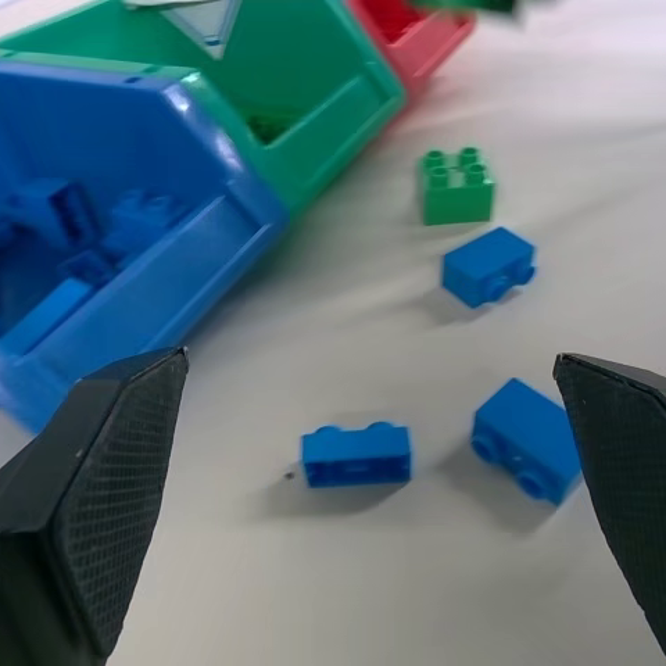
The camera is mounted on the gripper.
max dimension of the blue block at 493,264 ... 3.7 centimeters
breadth of the blue block at 493,264 ... 2.6 centimeters
front-most of the blue block at 493,264, the blue bin ... the blue block
